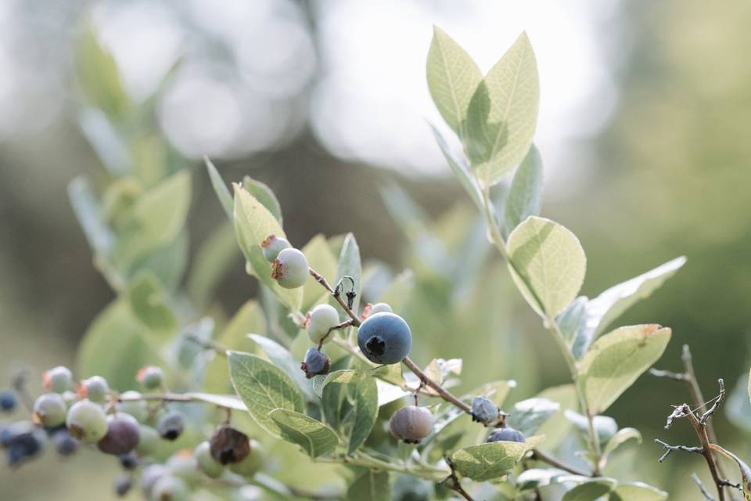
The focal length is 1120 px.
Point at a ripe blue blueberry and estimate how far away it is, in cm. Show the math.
Location: (385, 338)
Edges: (357, 330), (411, 346)
Apparent size = √((411 − 357)² + (346 − 330)²) = 56 px
Real size ≈ 1.3 cm
Depth = focal length × real size / apparent size = 1120 × 1.3 / 56 = 26.0 cm
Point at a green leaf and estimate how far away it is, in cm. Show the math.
Location: (503, 113)
Edges: (484, 185), (525, 33)
Apparent size = √((525 − 484)² + (185 − 33)²) = 157 px
Real size ≈ 4.3 cm
Depth = focal length × real size / apparent size = 1120 × 4.3 / 157 = 30.7 cm
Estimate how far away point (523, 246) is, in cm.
29.6
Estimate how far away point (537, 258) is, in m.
0.297
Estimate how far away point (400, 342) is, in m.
0.263
